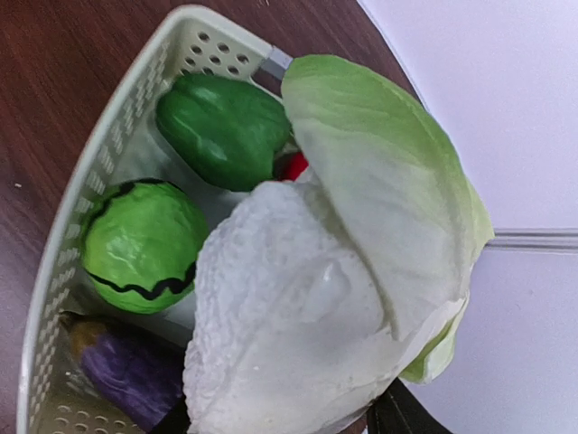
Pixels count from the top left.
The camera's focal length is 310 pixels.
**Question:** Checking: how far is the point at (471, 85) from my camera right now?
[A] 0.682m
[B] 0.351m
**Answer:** B

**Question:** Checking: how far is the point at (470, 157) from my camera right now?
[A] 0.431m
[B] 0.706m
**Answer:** A

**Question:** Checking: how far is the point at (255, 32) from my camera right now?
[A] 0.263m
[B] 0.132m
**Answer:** A

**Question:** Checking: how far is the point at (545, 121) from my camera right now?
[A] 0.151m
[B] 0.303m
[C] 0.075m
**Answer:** B

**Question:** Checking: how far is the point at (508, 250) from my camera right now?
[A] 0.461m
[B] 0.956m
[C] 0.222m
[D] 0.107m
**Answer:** A

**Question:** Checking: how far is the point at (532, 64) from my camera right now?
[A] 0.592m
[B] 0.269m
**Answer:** B

